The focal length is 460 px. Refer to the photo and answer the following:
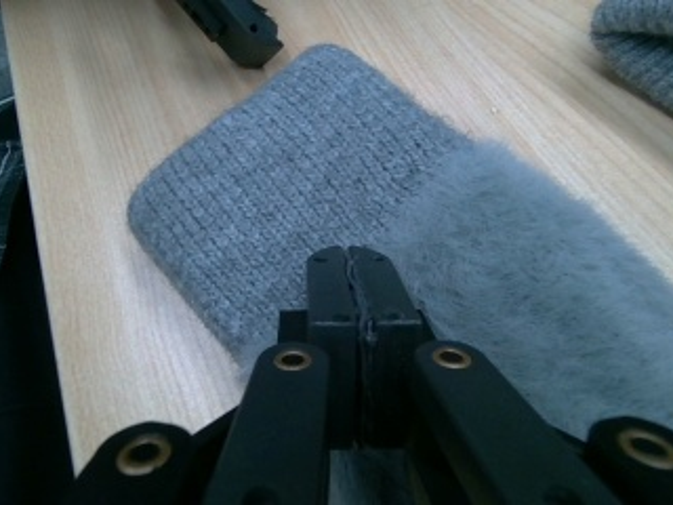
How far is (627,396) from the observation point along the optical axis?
0.300ft

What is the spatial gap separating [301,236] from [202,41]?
121 millimetres

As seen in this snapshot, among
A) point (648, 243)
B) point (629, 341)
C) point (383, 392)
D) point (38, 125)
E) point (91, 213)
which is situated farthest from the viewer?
point (38, 125)

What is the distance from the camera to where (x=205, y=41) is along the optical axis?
18.9cm

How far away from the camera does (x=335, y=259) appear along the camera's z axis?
0.333 ft

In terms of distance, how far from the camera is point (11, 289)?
0.652 ft

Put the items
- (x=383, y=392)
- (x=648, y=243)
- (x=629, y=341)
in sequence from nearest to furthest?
(x=383, y=392)
(x=629, y=341)
(x=648, y=243)

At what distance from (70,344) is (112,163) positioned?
68mm

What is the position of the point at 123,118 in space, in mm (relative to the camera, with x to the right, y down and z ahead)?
(-83, -52, 172)

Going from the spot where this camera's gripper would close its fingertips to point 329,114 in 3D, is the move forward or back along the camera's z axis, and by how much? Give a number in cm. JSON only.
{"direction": "forward", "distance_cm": 3.2}

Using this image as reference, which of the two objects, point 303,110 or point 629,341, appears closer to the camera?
point 629,341

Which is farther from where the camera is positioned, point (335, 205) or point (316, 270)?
point (335, 205)

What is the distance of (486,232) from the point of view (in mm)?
114

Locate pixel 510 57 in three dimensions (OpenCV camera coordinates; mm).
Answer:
(62, -70, 168)

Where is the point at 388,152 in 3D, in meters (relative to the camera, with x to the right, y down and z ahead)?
(0.015, -0.030, 0.139)

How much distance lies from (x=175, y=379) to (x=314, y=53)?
11.3 centimetres

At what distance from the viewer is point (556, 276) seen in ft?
0.372

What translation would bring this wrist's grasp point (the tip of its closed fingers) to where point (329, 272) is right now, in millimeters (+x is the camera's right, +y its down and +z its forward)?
(-3, -2, -18)

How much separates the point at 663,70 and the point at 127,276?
0.176m

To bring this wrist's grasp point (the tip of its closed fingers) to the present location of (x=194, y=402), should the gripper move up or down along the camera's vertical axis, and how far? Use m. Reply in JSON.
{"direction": "down", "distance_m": 0.034}

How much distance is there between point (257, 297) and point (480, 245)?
0.053m

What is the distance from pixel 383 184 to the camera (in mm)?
129

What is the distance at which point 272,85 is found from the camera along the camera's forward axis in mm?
152

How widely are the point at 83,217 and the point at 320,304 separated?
11.1 cm

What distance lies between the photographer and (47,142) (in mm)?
170

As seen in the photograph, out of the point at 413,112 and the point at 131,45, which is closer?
the point at 413,112

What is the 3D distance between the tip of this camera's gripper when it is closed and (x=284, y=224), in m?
0.026
